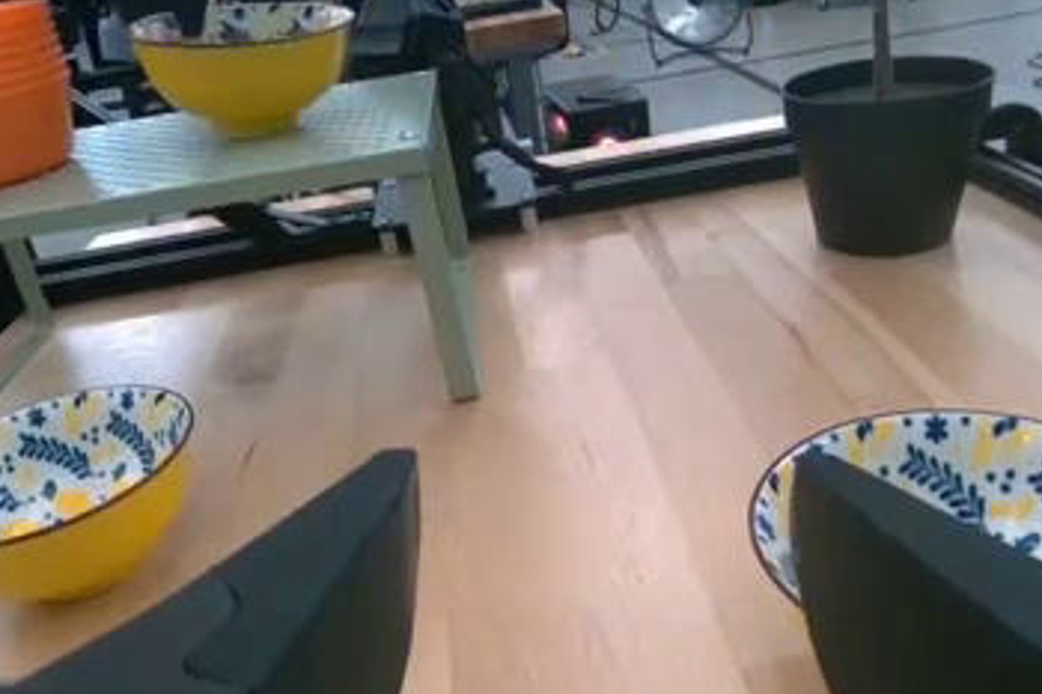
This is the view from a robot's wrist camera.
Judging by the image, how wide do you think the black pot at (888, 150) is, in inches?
4.2 inches
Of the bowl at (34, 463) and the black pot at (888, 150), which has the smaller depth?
The bowl
